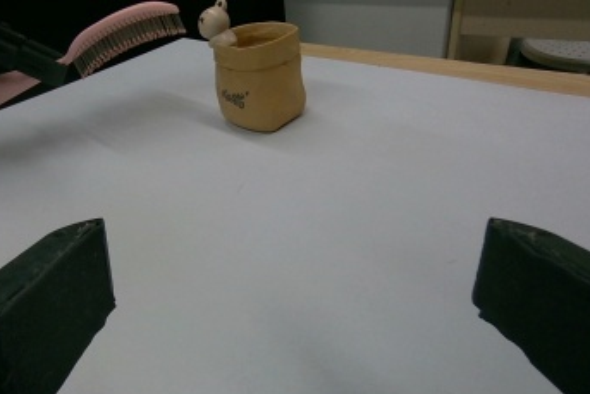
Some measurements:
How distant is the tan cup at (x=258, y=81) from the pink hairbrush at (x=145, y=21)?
14.0 cm
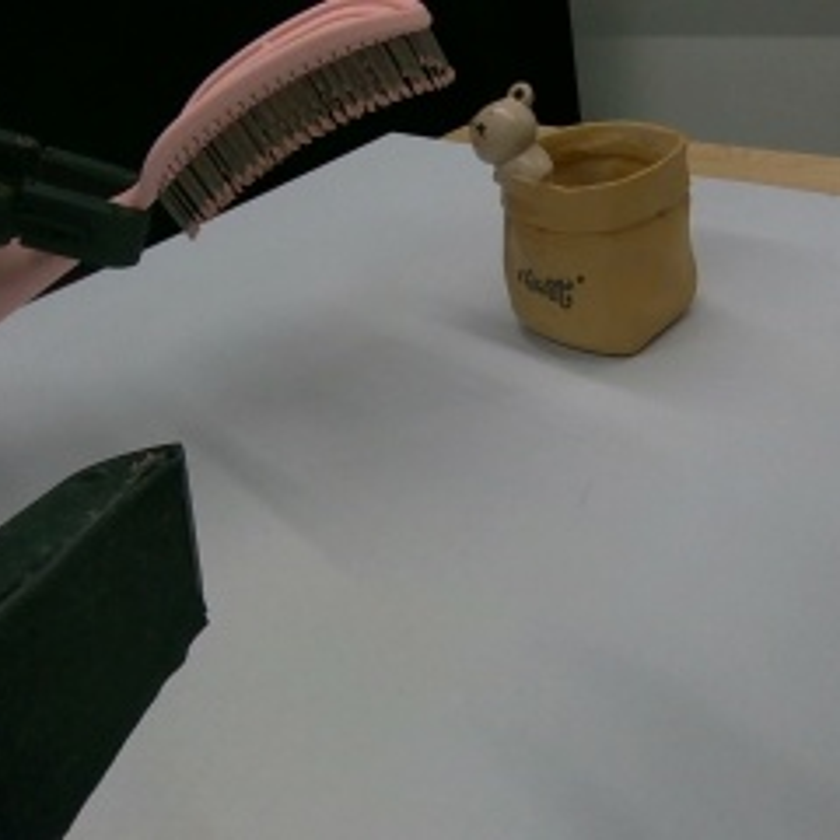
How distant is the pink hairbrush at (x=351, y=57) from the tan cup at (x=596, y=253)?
11.2 cm
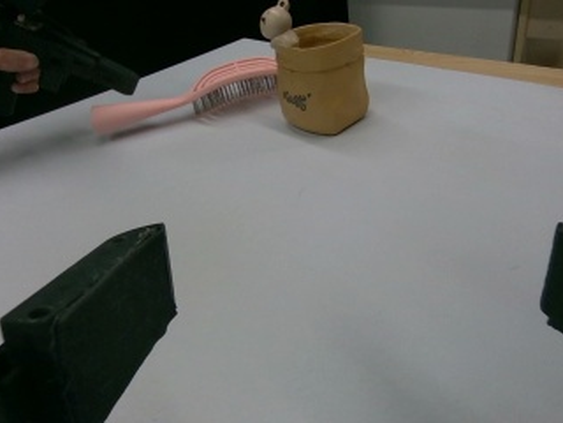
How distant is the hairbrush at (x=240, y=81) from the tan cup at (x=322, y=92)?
15.1 cm
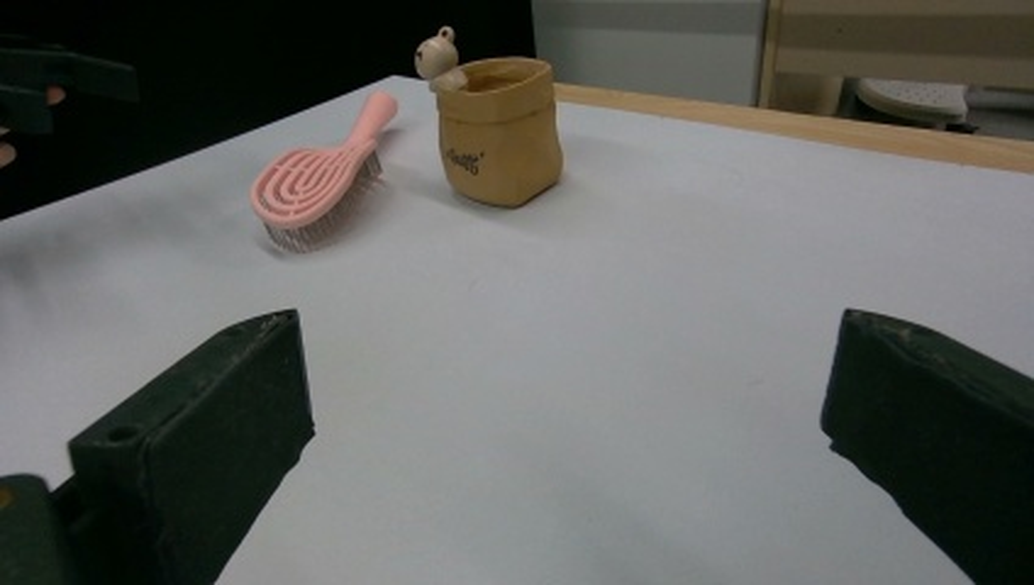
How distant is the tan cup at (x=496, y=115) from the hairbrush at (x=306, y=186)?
13.9 cm
